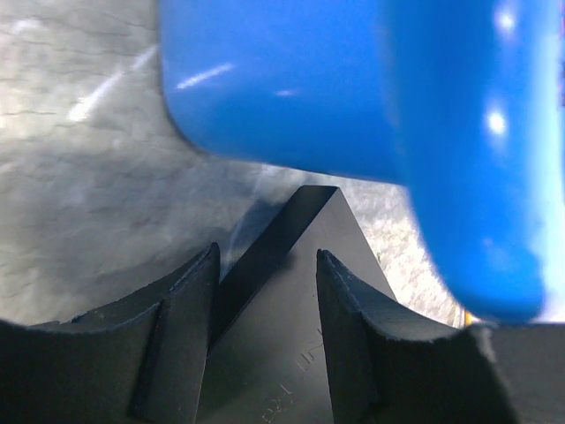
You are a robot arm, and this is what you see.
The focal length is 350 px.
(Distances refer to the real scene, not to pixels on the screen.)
The vector from the point at x=374, y=186 to the point at x=431, y=301 has a length of 5.5 inches.
From the lens, the point at x=374, y=186 is about 9.2 inches away.
The z-distance from the camera to the point at x=176, y=115 is 5.0 inches.
The point at x=431, y=301 is at a depth of 12.1 inches.
The depth of the point at x=34, y=197 is 4.3 inches.
The point at x=69, y=122 lies at roughly 4.5 inches from the camera.
The point at x=123, y=237 lies at roughly 5.1 inches from the camera.
